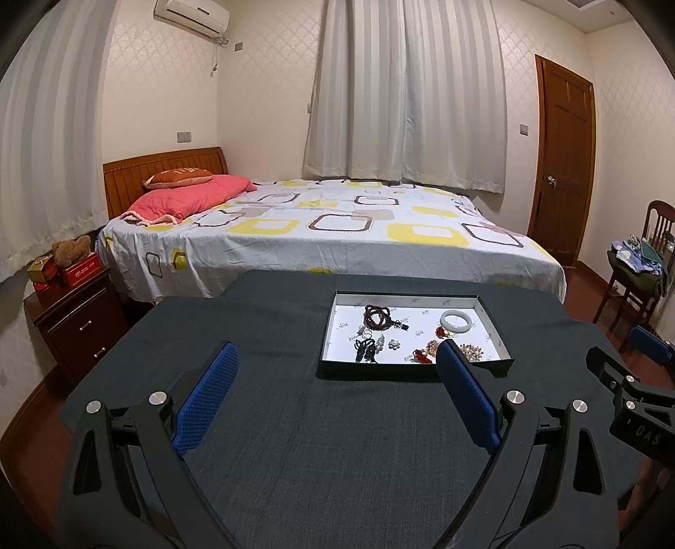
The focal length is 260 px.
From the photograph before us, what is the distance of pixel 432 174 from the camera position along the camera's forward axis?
5.965 feet

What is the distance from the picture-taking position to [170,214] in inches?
41.29

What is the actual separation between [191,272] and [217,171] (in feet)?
5.22

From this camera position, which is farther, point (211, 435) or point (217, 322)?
point (217, 322)

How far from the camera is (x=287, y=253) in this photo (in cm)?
78.5

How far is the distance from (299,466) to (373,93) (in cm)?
213.4

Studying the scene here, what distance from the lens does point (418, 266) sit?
718 millimetres

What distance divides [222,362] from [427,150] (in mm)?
2048

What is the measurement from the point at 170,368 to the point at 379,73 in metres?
2.17

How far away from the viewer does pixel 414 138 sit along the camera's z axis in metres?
1.75

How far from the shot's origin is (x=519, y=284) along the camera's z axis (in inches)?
26.56

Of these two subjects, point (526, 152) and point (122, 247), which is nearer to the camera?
point (122, 247)

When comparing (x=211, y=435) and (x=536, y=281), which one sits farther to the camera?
(x=536, y=281)

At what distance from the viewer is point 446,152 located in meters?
1.72

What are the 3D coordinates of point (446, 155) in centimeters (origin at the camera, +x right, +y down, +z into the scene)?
(83.1, -90.0, 172.5)

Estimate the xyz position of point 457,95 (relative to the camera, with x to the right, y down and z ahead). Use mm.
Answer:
(913, -1356, 1498)

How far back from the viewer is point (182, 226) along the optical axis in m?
0.95

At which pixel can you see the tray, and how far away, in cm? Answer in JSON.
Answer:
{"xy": [405, 372], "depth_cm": 36.7}
